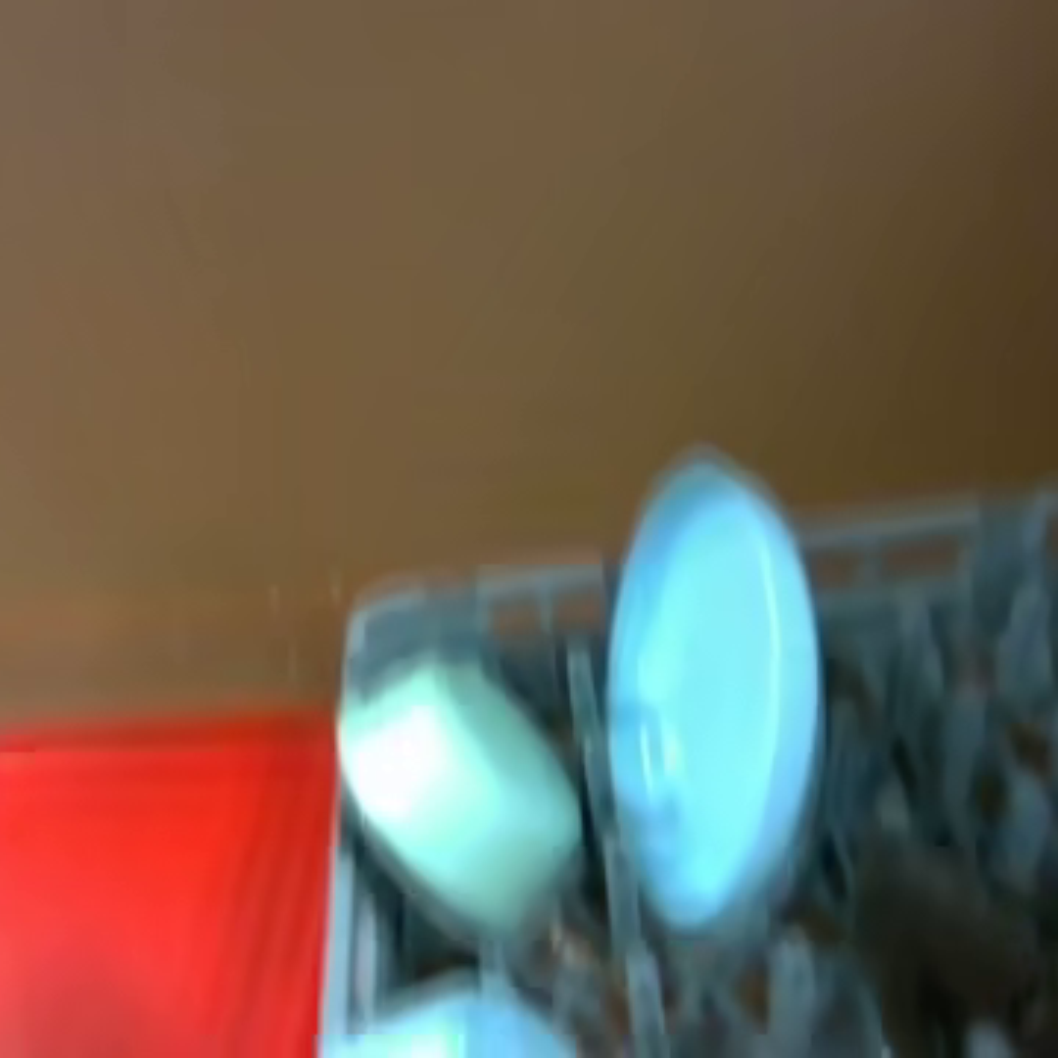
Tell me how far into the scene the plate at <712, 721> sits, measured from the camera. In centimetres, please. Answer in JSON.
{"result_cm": 41.7}
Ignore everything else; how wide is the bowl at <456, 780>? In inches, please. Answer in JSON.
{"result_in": 4.3}
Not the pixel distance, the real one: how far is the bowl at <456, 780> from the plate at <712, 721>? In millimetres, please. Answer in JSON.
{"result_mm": 123}
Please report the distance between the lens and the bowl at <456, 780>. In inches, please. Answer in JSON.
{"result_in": 14.7}
